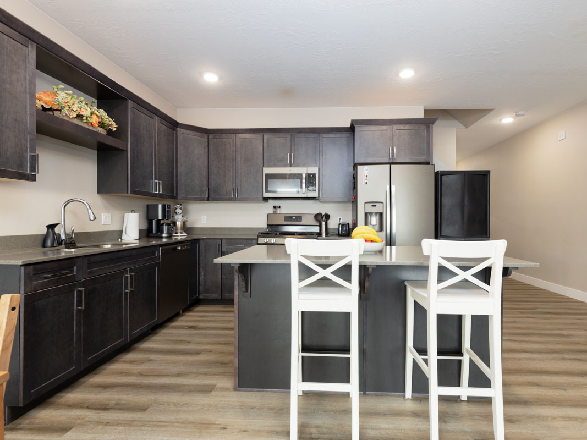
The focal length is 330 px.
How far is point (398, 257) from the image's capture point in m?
1.97

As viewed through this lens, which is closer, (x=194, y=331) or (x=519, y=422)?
(x=519, y=422)

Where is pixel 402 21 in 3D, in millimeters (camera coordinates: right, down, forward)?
(861, -1560, 2537)

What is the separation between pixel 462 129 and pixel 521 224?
207 centimetres

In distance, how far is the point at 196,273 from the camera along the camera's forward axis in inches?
165

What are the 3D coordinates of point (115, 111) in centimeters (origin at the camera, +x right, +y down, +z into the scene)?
(-174, -106, 330)

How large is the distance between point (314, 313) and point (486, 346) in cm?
111

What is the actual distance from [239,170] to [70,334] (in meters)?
2.80

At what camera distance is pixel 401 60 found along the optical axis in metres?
3.16

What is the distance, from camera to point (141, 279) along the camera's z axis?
3.01m

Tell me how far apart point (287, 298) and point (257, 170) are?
2635 mm

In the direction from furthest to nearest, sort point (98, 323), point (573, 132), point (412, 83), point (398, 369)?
1. point (573, 132)
2. point (412, 83)
3. point (98, 323)
4. point (398, 369)

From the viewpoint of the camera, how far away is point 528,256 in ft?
18.6

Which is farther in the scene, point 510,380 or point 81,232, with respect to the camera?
point 81,232

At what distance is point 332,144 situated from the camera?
14.3 feet

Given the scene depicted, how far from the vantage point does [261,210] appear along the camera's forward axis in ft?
15.7

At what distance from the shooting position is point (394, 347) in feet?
6.80

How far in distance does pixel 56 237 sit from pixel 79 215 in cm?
47

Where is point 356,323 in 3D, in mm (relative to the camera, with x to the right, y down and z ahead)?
(317, 521, 1638)

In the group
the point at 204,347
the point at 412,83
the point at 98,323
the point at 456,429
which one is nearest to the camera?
the point at 456,429

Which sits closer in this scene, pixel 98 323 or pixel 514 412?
pixel 514 412

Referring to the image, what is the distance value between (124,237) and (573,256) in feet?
19.2

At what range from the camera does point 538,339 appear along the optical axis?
2.97 metres
